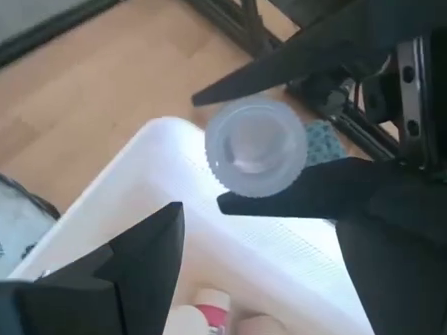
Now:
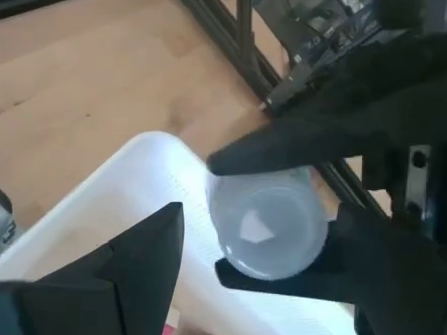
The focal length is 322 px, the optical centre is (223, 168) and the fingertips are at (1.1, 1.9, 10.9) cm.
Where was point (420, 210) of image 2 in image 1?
[418, 125]
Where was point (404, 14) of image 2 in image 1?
out of view
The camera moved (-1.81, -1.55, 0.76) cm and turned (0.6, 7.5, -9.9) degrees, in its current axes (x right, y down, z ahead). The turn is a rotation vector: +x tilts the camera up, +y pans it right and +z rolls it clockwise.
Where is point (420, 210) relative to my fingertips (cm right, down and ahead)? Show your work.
In image 1: (418, 125)
Lens distortion: small
Without the rotation = (418, 125) rotated by (-0.6, -7.5, 9.9) degrees = (368, 160)
Shift in x = 368 − 420 = -52 px
Pixels from centre = 368 − 223 = 145 px
Depth = (focal length × move right − pixels from centre × move ahead) / shift = (322 × (-1.81) − 145 × 0.76) / (-52) = (-582.82 − 110.2) / (-52) = -693.02 / (-52) = 13.3 cm
Right of the camera = (x − centre x) × depth / focal length = (420 − 223) × 13.3 / 322 = 8.1 cm
Down from the camera = (y − centre y) × depth / focal length = (210 − 168) × 13.3 / 322 = 1.7 cm
Offset = (right, down, depth) − fingertips = (8.1, 1.7, 13.3) − (1.1, 1.9, 10.9) = (7.0, -0.2, 2.4) cm
Between the fingers? no
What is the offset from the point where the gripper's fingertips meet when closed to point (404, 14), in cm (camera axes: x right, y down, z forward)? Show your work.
In image 1: out of view, so can't triangulate
Depth ≈ 13.9 cm
Right of the camera ≈ 7.9 cm
Down from the camera ≈ -6.8 cm
Offset = (right, down, depth) − fingertips = (7.9, -6.8, 13.9) − (1.1, 1.9, 10.9) = (6.8, -8.7, 3.0) cm
Between the fingers? no
